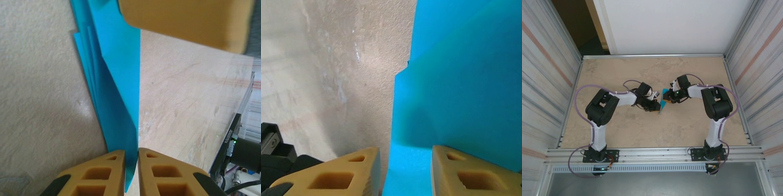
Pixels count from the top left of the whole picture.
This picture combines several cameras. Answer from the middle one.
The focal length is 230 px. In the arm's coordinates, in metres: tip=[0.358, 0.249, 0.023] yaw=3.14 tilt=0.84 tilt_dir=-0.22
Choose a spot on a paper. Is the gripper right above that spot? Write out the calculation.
Paper: pixel (502, 50)
Going straight down, the gripper lands at: (419, 149)
Gap right in the picture ~ 0.030 m
Gap up in the picture ~ 0.047 m
Picture right, in the arm's axes = (cos(yaw), sin(yaw)) = (cos(3.14), sin(3.14)) = (-1.000, 0.002)
Picture up, in the arm's axes = (-sin(yaw), cos(yaw)) = (-0.002, -1.000)
Move = gap right * picture right + gap up * picture up = 0.030 * (-1.000, 0.002) + 0.047 * (-0.002, -1.000) = (-0.030, -0.047) m
New position = tip + move = (0.358, 0.249) + (-0.030, -0.047) = (0.328, 0.202) m
Length of the move = sqrt((-0.030)**2 + (-0.047)**2) = 0.056 m
Lined up (within 0.02 m)? 0.056 >= 0.02, so no
